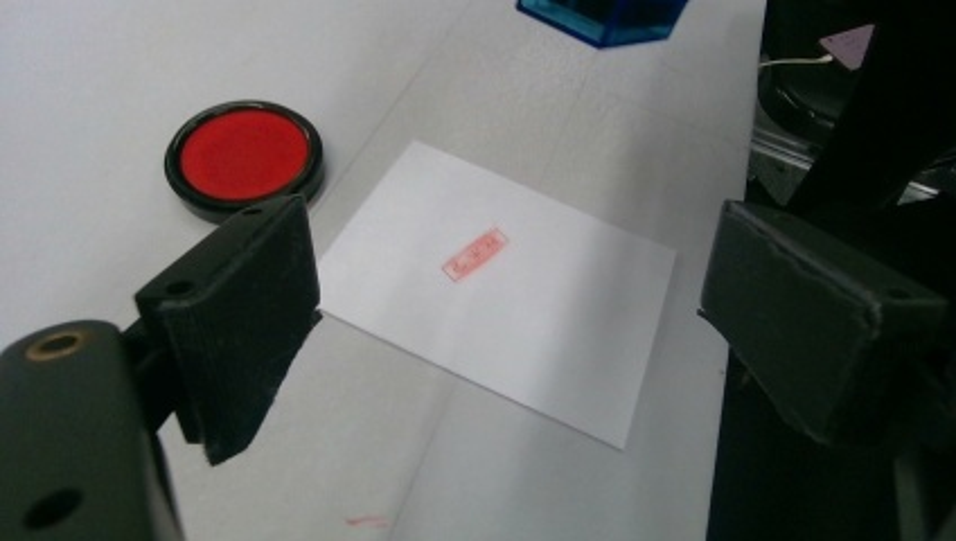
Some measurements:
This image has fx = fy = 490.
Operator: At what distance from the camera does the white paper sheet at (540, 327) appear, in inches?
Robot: Maybe 8.4 inches.
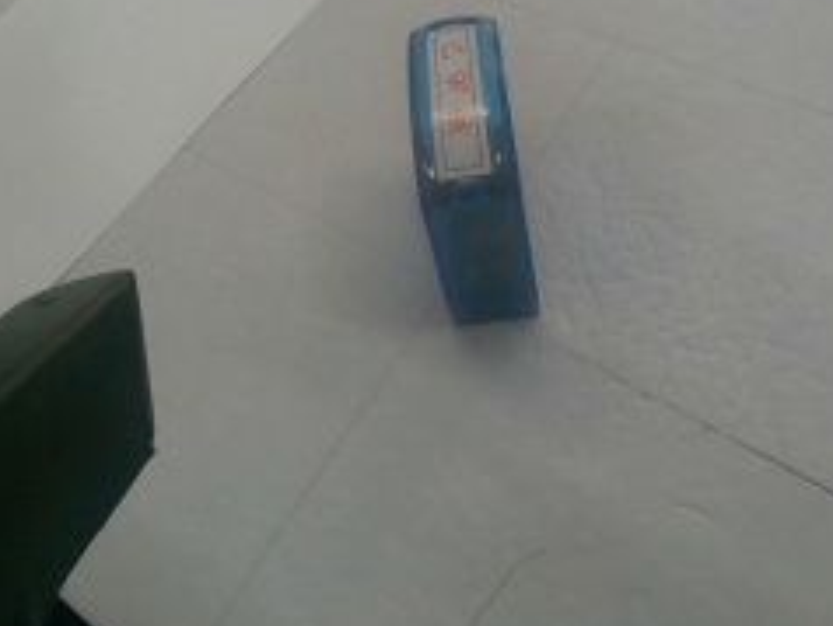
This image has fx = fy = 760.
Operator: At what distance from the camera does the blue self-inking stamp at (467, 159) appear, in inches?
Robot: Maybe 5.5 inches.
